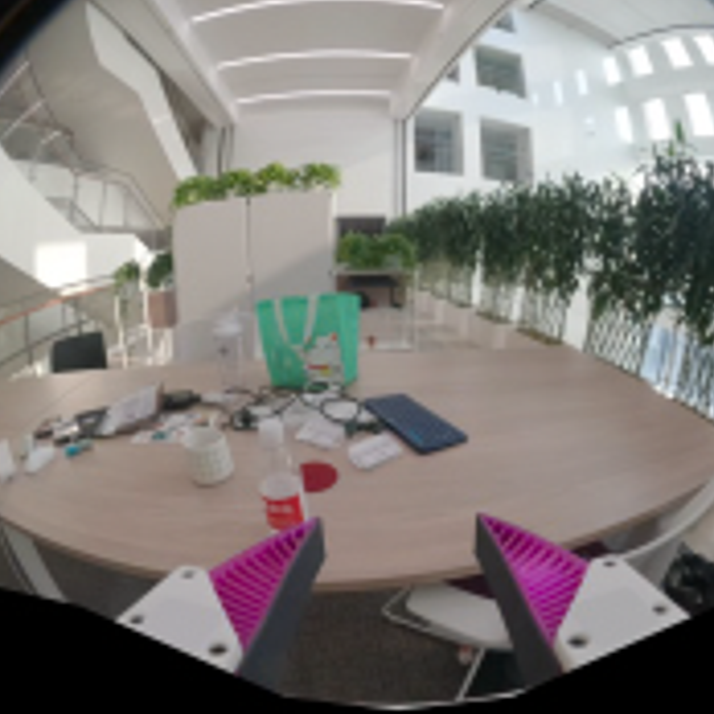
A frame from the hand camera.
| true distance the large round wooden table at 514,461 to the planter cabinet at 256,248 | 292.5 centimeters |
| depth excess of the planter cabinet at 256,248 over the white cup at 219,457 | 243.8 centimeters |
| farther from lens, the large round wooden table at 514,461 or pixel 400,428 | pixel 400,428 |
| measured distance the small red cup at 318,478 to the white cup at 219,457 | 17.6 centimeters |
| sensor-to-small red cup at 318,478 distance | 59.3 centimeters |
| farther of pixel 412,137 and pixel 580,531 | pixel 412,137 |
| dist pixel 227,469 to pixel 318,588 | 29.7 centimeters |
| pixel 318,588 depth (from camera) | 36.9 centimeters |
